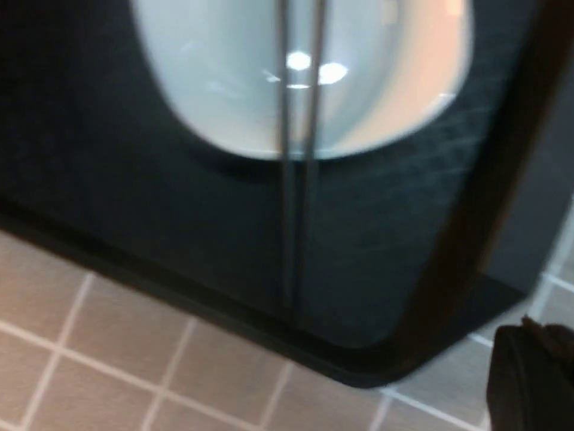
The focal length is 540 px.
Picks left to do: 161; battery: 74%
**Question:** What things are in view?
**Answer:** A white bowl, two thin sticks, a black tray, tiles

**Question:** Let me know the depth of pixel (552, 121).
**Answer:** 21.9 centimeters.

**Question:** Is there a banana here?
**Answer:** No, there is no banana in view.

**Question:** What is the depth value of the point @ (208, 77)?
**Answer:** 23.6 centimeters.

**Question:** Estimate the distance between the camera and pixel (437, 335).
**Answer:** 22.1 centimeters.

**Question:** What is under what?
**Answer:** Tiles under the black tray

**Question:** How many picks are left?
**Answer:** There are 161 picks left to do.

